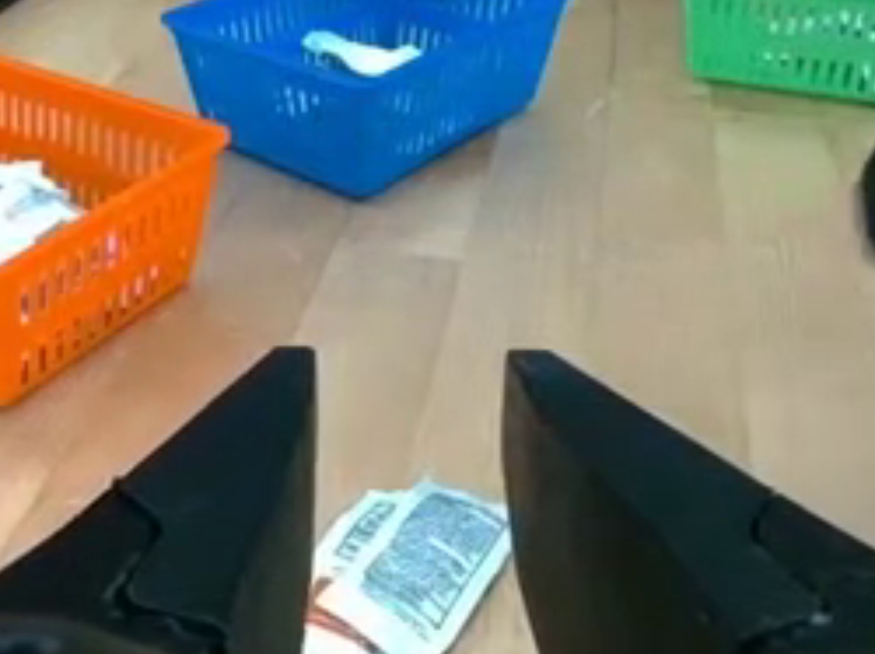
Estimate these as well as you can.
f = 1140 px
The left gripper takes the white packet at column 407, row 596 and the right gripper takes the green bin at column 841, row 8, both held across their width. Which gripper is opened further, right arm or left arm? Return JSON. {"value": "right arm"}
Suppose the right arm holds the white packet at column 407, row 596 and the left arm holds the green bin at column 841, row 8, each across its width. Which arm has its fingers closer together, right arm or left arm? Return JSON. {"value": "right arm"}
